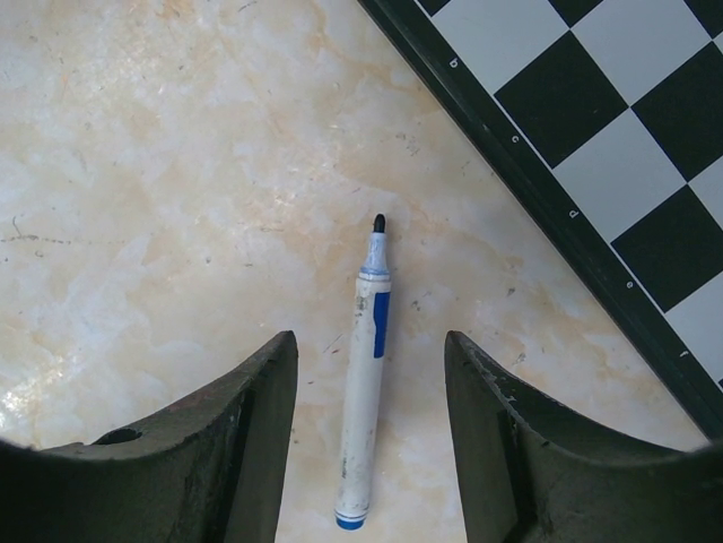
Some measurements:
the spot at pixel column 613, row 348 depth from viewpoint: 20.6 centimeters
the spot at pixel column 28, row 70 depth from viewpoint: 21.5 centimeters
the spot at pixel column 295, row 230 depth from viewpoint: 21.3 centimeters
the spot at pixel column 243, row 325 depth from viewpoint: 22.1 centimeters
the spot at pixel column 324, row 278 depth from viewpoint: 21.5 centimeters
